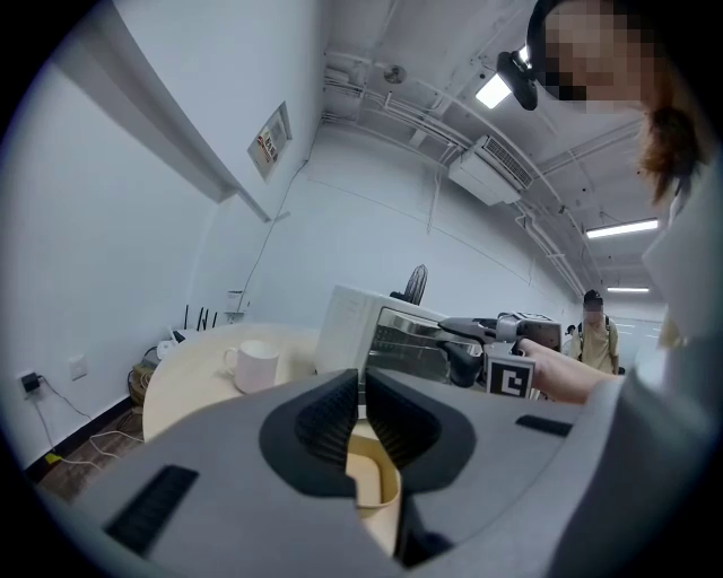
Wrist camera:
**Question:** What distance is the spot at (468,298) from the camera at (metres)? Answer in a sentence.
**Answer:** Its depth is about 2.18m.

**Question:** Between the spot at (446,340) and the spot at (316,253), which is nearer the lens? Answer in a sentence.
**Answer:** Pretty sure it's the spot at (446,340).

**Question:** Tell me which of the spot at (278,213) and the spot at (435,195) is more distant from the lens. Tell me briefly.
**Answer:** The spot at (435,195).

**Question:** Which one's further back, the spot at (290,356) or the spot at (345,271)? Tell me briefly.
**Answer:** Looks like the spot at (345,271).

